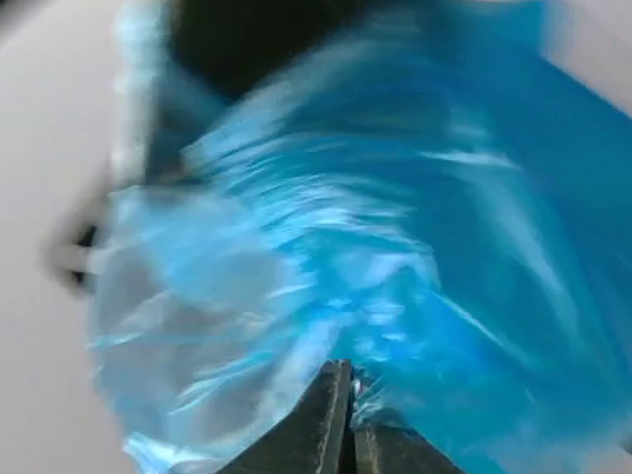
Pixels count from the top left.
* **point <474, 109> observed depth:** 162 millimeters.
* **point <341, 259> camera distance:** 158 millimeters.
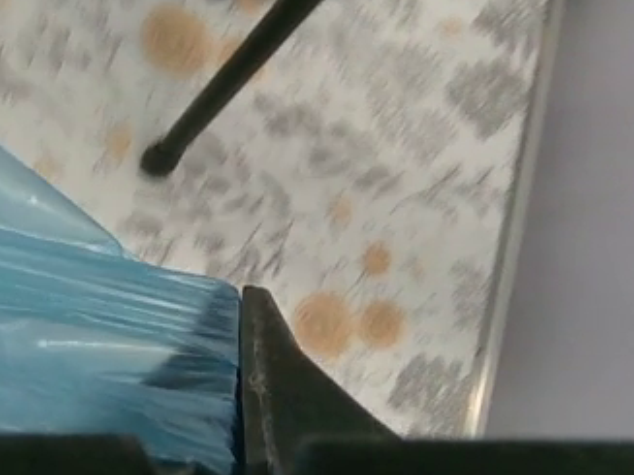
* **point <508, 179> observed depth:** 521 millimeters.
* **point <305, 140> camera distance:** 449 millimeters.
